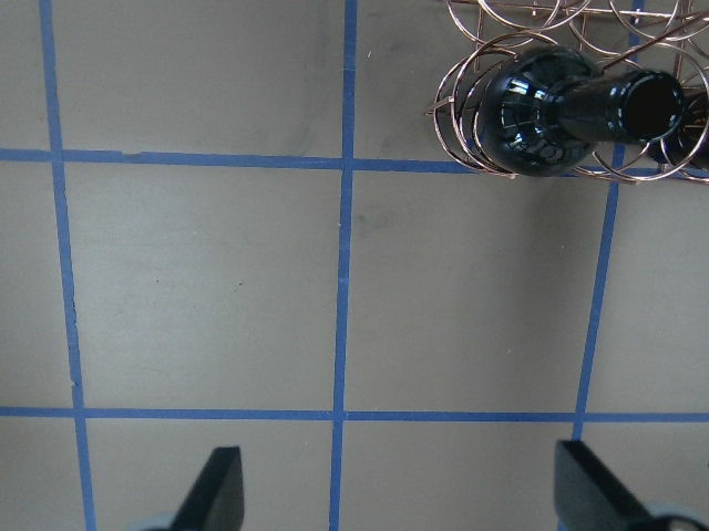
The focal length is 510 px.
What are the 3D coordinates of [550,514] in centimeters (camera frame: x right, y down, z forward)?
(19.6, 26.3, 52.9)

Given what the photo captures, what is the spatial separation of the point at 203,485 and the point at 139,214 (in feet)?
1.21

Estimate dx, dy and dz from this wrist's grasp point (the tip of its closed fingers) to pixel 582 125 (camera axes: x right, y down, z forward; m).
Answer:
(0.087, -0.120, 0.066)

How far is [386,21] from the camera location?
414 mm

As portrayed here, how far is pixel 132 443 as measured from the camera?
49.1 cm

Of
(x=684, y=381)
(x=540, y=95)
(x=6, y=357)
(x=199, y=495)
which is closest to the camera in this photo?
(x=199, y=495)

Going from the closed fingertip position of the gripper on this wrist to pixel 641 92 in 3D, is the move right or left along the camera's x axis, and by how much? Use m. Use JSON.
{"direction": "right", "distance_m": 0.093}

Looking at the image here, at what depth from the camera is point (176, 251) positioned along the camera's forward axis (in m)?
0.45

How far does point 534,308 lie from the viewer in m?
0.48

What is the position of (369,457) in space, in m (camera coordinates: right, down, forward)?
(0.008, 0.193, 0.505)

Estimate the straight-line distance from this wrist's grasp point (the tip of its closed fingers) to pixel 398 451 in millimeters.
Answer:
369

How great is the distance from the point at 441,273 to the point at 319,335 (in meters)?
0.13

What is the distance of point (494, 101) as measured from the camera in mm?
280

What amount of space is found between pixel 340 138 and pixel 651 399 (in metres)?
0.39

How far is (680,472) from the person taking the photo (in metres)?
0.52

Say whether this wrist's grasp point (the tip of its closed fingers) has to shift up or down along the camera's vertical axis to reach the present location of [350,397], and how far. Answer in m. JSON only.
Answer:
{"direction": "down", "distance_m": 0.070}

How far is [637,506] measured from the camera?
0.365ft

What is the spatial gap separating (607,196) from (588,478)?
38.7 centimetres

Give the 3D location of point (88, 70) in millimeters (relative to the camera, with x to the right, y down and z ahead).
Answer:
(-222, -156, 414)

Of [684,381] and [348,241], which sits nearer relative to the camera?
[348,241]

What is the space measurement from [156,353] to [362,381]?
7.58 inches

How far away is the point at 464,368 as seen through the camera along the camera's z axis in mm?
487

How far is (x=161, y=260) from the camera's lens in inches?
17.79

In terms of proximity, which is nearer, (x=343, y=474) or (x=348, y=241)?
(x=348, y=241)

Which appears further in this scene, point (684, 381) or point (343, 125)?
point (684, 381)

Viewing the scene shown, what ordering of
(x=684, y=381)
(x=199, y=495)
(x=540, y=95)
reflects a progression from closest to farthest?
1. (x=199, y=495)
2. (x=540, y=95)
3. (x=684, y=381)

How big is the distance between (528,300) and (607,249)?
84mm
